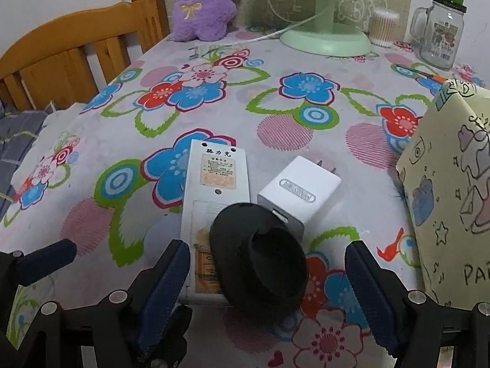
**Question:** If a flash went off at the camera, which object would its light reach first, the purple plush toy or the white charger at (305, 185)?
**Answer:** The white charger.

**Question:** If the image were rotated 180 degrees in its own plane, which side of the white charger would the purple plush toy be on, left or right?
**Answer:** Right.

**Question:** If the white charger were shoved sideways into the purple plush toy, which side of the white charger would take the hit, right or left, as the camera sees it?
**Answer:** Left.

**Question:** If the two objects were slid sideways until they lined up along the camera's line of sight, which would block the other from view, the white charger or the purple plush toy?
**Answer:** The white charger.

